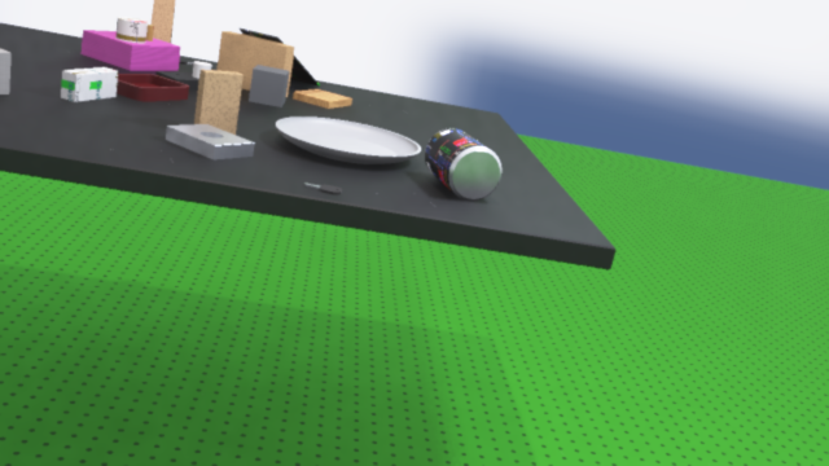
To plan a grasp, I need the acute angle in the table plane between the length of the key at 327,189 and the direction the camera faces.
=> ~87°
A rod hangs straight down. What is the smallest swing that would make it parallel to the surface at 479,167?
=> ~0°
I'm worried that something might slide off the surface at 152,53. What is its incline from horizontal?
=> ~90°
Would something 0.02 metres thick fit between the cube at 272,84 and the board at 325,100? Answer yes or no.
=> yes
